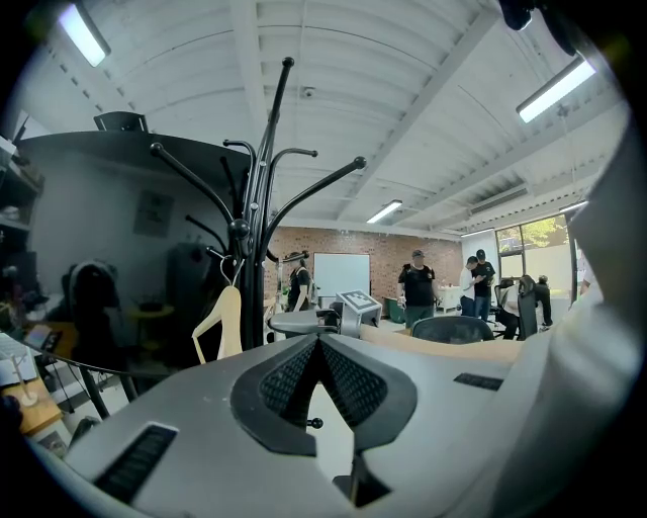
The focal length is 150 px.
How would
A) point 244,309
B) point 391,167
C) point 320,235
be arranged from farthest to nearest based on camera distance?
point 320,235 > point 391,167 > point 244,309

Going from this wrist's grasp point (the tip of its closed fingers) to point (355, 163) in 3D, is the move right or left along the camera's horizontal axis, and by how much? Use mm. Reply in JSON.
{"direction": "right", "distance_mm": 49}

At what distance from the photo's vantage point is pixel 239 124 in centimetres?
129.7

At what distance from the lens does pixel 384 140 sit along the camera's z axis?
1.580 metres

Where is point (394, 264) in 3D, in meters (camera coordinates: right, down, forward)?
(2.159, 0.321, 4.221)

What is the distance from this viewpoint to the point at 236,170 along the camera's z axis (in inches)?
16.11

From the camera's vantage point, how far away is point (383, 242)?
4267mm

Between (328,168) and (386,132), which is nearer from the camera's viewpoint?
(386,132)

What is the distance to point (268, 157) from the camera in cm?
27.9

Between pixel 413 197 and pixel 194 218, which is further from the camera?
pixel 413 197

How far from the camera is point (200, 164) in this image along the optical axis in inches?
13.48

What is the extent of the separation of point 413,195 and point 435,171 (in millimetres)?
912

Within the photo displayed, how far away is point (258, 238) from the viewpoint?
254 mm

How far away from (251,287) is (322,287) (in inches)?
110.22

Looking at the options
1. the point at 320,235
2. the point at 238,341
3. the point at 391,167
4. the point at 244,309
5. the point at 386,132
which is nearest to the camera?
the point at 238,341

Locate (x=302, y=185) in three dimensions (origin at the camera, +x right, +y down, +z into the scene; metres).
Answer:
(-0.346, -1.291, 2.749)

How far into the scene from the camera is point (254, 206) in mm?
253

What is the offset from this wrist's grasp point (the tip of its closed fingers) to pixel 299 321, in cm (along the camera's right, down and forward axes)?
(-4.1, 5.0, 11.2)

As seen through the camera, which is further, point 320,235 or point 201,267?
point 320,235

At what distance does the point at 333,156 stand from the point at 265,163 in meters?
2.100

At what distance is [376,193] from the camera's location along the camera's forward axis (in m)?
2.996

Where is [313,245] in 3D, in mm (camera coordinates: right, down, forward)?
(-186, -215, 3921)

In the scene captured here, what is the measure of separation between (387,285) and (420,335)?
4085 millimetres

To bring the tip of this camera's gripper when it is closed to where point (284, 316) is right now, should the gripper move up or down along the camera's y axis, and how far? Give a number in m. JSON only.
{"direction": "down", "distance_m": 0.047}

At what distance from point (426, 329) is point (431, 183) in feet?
10.266

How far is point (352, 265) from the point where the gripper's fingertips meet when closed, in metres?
3.084
